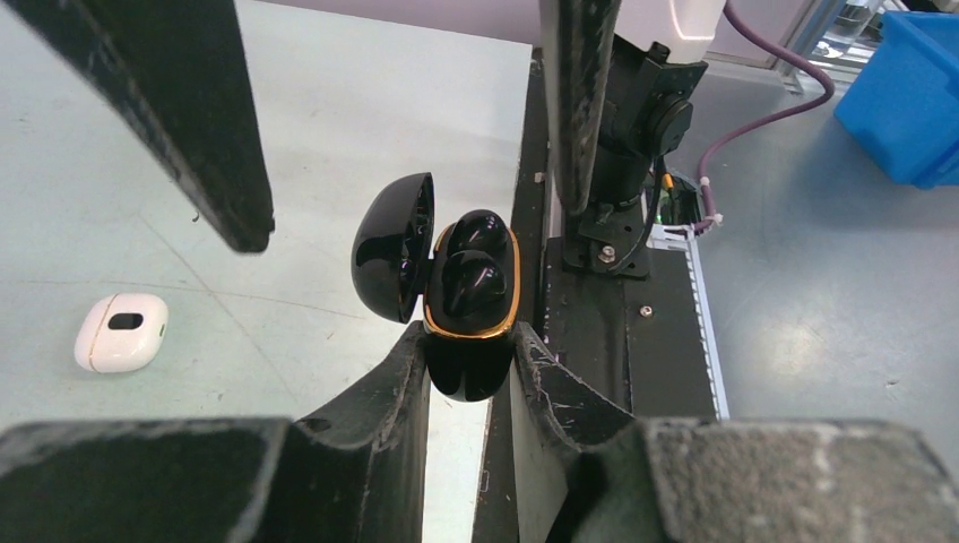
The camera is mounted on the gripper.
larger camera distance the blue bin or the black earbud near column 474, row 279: the blue bin
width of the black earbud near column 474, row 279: 14 millimetres
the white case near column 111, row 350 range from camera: 290 millimetres
